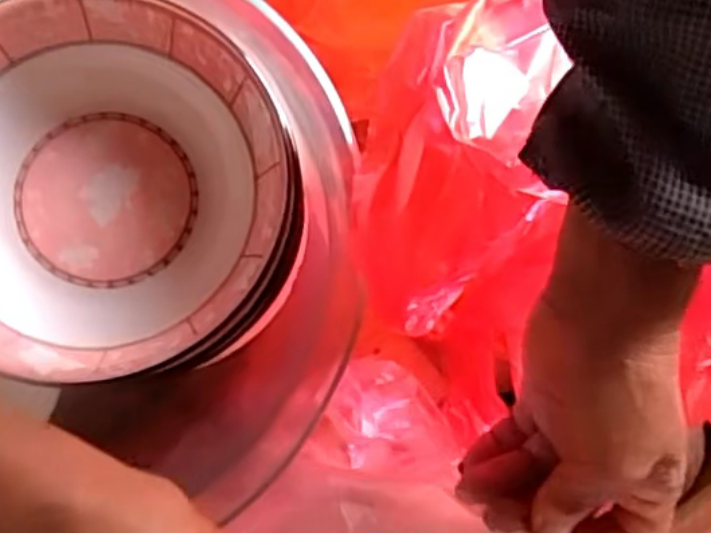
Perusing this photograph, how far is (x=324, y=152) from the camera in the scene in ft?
1.456

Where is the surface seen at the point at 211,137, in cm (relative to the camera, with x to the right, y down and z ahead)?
(-7.0, -6.3, 40.6)

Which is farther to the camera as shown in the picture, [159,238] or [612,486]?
[159,238]

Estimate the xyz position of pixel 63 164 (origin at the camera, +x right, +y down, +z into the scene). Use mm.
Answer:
(-142, -50, 408)

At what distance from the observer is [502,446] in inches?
15.33

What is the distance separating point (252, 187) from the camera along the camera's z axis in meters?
0.397

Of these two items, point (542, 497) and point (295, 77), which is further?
point (295, 77)

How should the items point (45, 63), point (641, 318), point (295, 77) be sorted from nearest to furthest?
1. point (641, 318)
2. point (45, 63)
3. point (295, 77)

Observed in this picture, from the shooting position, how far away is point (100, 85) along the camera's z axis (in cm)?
40.6

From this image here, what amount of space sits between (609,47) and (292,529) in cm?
30.5

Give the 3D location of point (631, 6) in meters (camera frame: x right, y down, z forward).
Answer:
(0.088, -0.083, 0.264)

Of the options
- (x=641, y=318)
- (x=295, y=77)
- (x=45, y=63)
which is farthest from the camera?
(x=295, y=77)

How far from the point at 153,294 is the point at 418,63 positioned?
0.181 m

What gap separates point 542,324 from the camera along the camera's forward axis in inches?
13.49

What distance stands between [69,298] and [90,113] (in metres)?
0.091

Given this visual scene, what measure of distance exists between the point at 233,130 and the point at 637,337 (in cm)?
20.6

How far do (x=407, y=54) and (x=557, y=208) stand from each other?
12.5cm

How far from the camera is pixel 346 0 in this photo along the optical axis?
24.58 inches

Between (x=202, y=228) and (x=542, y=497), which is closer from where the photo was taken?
(x=542, y=497)

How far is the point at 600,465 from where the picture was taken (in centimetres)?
31.5

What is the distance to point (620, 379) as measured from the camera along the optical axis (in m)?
0.309

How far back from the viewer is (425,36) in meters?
0.457

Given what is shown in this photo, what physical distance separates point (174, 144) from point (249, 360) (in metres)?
0.170
